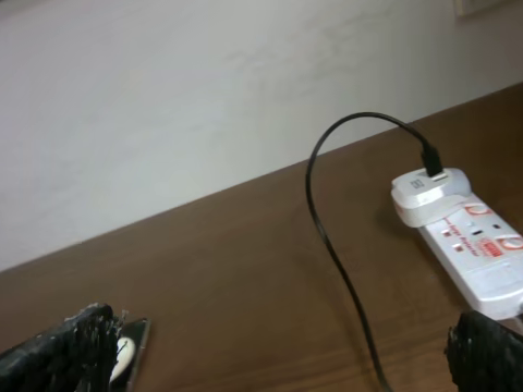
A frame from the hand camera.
The phone at <134, 331> — left of the gripper or not? Reply YES or NO. -> YES
Along the tool's pointing axis, how far past the tip is the phone at <134, 331> in inches? No need to be exact. -> Approx. 9 in
